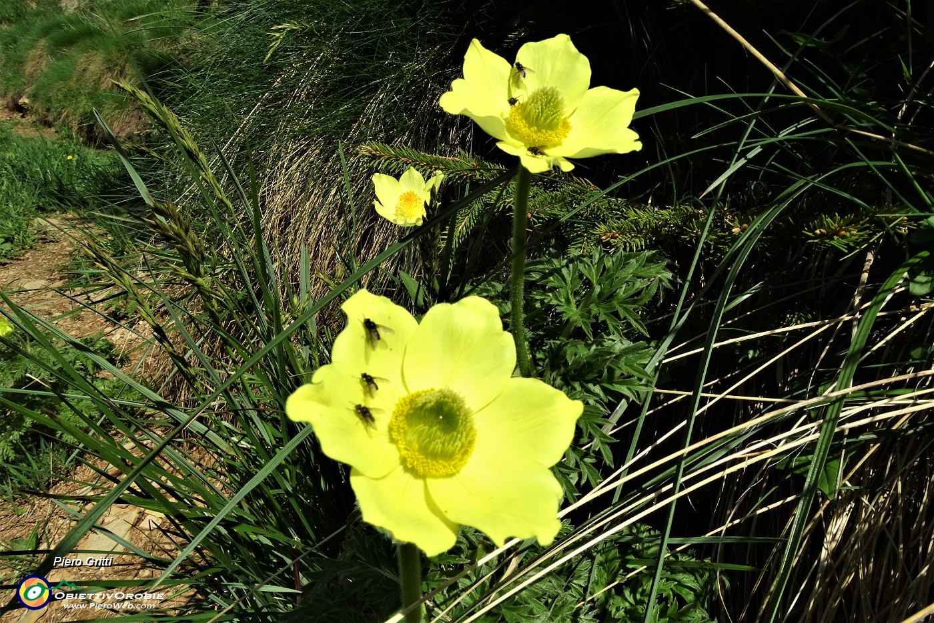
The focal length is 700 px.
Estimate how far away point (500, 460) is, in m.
0.15
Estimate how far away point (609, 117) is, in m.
0.19
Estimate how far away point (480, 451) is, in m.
0.15
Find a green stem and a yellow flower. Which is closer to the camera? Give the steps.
Green stem: pixel (520, 270), depth ~ 17.9 cm
Yellow flower: pixel (440, 425), depth ~ 13.8 cm
Depths: 13.8 < 17.9
Closer: yellow flower
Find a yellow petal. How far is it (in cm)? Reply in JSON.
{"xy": [501, 497], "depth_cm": 13.7}
